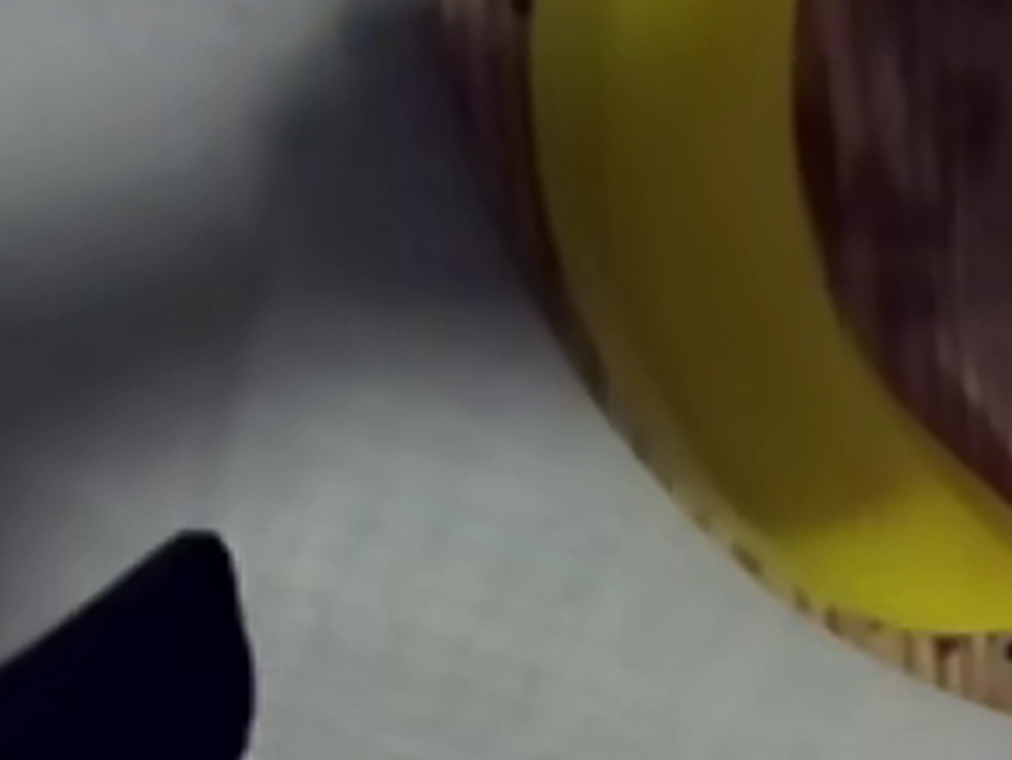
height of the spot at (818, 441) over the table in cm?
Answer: Its height is 4.0cm.
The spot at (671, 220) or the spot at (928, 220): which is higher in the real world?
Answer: It's the spot at (671, 220).
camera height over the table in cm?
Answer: The camera is at 18.9cm.
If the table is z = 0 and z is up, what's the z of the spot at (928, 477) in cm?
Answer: Its height is 3.5cm.
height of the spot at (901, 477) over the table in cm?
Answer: Its height is 3.7cm.
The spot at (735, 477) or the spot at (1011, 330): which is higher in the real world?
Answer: It's the spot at (735, 477).
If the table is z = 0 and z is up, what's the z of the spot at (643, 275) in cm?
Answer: Its height is 4.1cm.
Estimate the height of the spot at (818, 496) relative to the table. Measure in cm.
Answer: It's 4.0cm up.
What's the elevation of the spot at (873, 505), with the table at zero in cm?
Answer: It's 3.9cm up.
